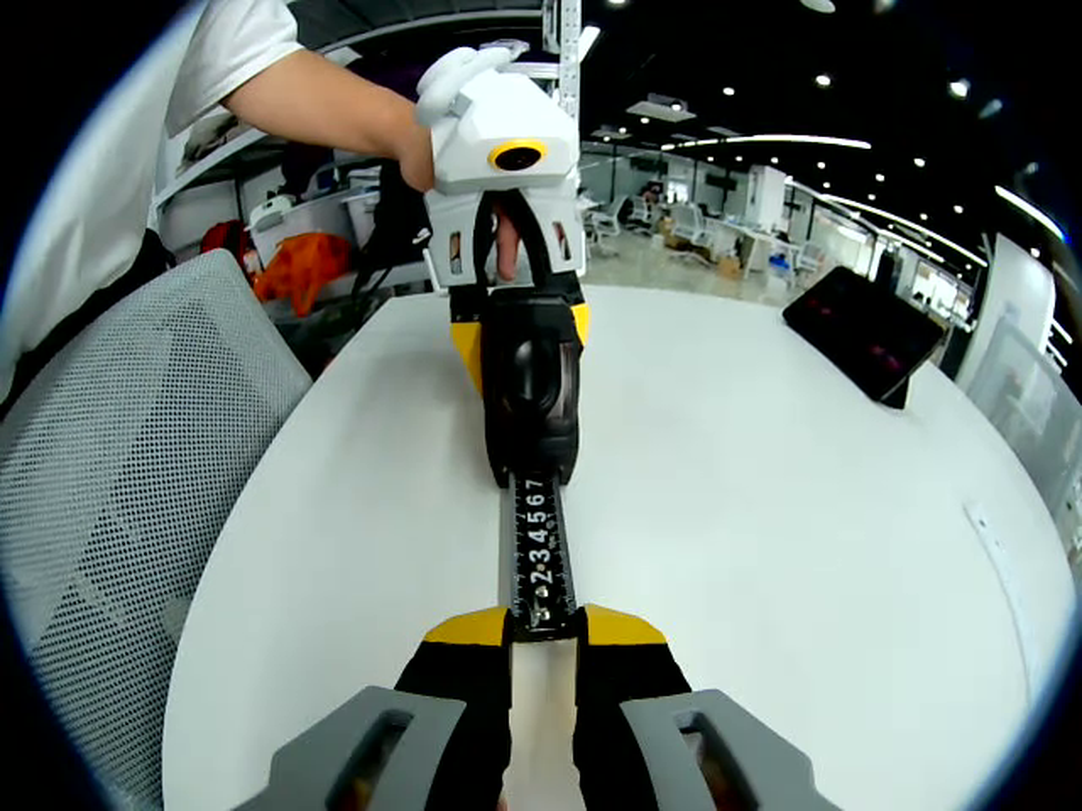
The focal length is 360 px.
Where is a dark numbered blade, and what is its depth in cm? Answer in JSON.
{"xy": [543, 592], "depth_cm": 11.8}
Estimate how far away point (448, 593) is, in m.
0.135
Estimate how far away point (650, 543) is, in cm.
15.7
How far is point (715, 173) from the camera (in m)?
3.961
